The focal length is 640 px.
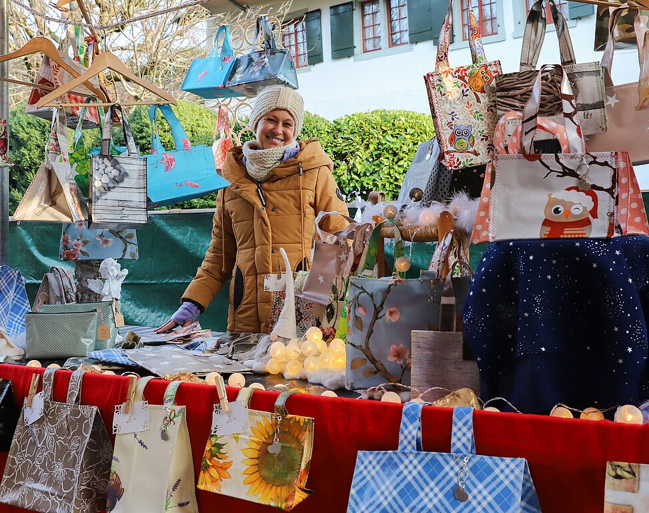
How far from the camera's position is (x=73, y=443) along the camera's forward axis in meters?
1.42

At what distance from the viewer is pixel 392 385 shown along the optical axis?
1396 millimetres

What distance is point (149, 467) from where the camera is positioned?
1312 millimetres

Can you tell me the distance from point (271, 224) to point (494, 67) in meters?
1.38

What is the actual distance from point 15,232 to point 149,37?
5162 mm

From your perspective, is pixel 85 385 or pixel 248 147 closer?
pixel 85 385

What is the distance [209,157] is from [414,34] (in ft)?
25.9

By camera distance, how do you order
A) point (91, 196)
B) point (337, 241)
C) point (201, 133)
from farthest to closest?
point (201, 133)
point (91, 196)
point (337, 241)

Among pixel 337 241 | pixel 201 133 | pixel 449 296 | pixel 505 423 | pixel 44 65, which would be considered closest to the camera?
pixel 505 423

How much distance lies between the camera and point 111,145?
9.22ft

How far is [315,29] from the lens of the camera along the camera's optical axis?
35.8 feet

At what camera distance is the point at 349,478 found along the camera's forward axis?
3.77ft

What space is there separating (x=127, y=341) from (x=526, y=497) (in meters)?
1.52

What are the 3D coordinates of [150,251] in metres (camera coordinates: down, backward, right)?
(-0.04, -4.77, -1.29)

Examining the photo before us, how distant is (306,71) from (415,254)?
767 centimetres

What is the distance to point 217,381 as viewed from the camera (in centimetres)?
126

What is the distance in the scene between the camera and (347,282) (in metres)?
1.63

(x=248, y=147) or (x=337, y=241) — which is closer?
(x=337, y=241)

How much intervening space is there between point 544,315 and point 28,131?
29.5ft

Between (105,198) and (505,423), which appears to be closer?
(505,423)

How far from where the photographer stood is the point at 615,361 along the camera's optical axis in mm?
1079

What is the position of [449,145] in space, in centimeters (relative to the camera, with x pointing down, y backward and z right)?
(-24, -139, 27)

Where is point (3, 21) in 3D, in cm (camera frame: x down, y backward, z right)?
(-105, -288, -144)
